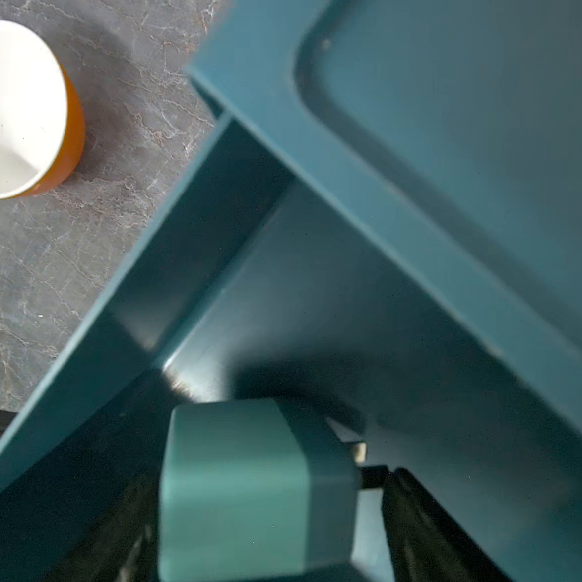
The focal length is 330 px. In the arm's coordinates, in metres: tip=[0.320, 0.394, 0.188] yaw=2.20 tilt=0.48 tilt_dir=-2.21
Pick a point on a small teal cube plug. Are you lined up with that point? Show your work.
Small teal cube plug: at (243, 484)
Where the gripper would land: (274, 485)
Offset right in the picture ~ -0.002 m
Offset up in the picture ~ 0.014 m
Picture right, in the arm's axes = (cos(yaw), sin(yaw)) = (cos(2.20), sin(2.20)) = (-0.589, 0.808)
Picture up, in the arm's axes = (-sin(yaw), cos(yaw)) = (-0.808, -0.589)
Move = offset right * picture right + offset up * picture up = -0.002 * (-0.589, 0.808) + 0.014 * (-0.808, -0.589) = (-0.010, -0.010) m
Goal = tip + move = (0.320, 0.394) + (-0.010, -0.010) = (0.310, 0.384) m
Length of the move = sqrt((-0.010)**2 + (-0.010)**2) = 0.014 m
Lined up (within 0.02 m)? 0.014 < 0.02, so yes
